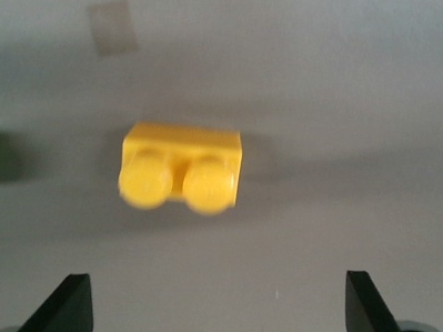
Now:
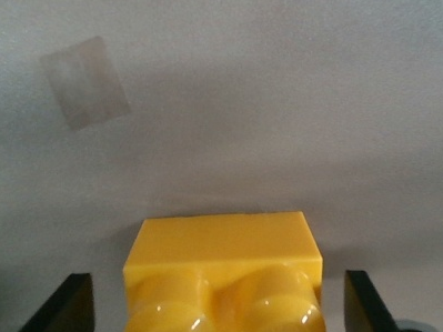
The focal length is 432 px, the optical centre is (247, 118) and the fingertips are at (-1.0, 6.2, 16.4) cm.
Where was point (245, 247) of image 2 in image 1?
[198, 142]
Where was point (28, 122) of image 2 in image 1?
[71, 47]
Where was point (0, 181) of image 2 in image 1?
[47, 83]
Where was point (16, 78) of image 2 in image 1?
[68, 17]
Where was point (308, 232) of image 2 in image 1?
[239, 141]
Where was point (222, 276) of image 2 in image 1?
[182, 154]
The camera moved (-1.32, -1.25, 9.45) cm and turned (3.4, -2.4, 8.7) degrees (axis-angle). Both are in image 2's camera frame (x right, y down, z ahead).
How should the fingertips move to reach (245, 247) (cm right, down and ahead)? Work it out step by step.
In image 1: (198, 142)
Lens distortion: small
Corrected for the turn = (198, 142) rotated by (-3.4, 2.4, -8.7) degrees = (222, 173)
Disparity in y = 173 − 247 = -74 px
Pixels from centre = 173 − 118 = 55 px
Depth = (focal length × move down − pixels from centre × move ahead) ÷ disparity = (432 × (-1.25) − 55 × 9.45) ÷ (-74) = (-540 − 519.75) ÷ (-74) = -1059.75 ÷ (-74) = 14.3 cm
Right of the camera = (x − centre x) × depth ÷ focal length = (245 − 247) × 14.3 ÷ 432 = -0.1 cm
Down from the camera = (y − centre y) × depth ÷ focal length = (247 − 118) × 14.3 ÷ 432 = 4.3 cm
From the fingertips = (right, down, depth) − fingertips = (-0.1, 4.3, 14.3) − (-1.0, 6.2, 16.4) = (0.9, -1.9, -2.1) cm
Between the fingers? no
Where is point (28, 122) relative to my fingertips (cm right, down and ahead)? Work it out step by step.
In image 1: (71, 47)
Lens distortion: small
Corrected for the turn = (71, 47) rotated by (-3.4, 2.4, -8.7) degrees = (86, 99)
Disparity in x = 86 − 28 = 58 px
Pixels from centre = 86 − 247 = -161 px
Depth = (focal length × move right − pixels from centre × move ahead) ÷ disparity = (432 × (-1.32) − (-161) × 9.45) ÷ 58 = (-570.24 − (-1521.45)) ÷ 58 = 951.21 ÷ 58 = 16.4 cm
Right of the camera = (x − centre x) × depth ÷ focal length = (28 − 247) × 16.4 ÷ 432 = -8.3 cm
Down from the camera = (y − centre y) × depth ÷ focal length = (122 − 118) × 16.4 ÷ 432 = 0.2 cm
From the fingertips = (right, down, depth) − fingertips = (-8.3, 0.2, 16.4) − (-1.0, 6.2, 16.4) = (-7.3, -6.0, 0.0) cm
Between the fingers? no
